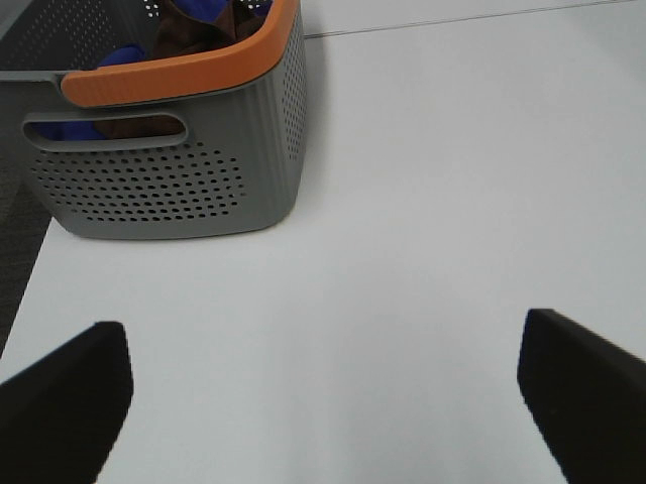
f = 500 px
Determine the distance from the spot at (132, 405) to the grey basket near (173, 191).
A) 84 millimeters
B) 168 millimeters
B
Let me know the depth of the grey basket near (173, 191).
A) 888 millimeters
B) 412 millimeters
B
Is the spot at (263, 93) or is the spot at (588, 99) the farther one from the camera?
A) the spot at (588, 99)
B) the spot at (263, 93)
A
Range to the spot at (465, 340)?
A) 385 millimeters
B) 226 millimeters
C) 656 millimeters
A
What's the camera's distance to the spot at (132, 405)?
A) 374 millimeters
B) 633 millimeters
A
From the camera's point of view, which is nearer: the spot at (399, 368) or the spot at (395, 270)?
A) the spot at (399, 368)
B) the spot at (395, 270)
A
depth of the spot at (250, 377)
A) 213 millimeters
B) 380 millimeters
B
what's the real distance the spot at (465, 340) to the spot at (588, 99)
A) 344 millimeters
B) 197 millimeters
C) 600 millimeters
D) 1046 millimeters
A
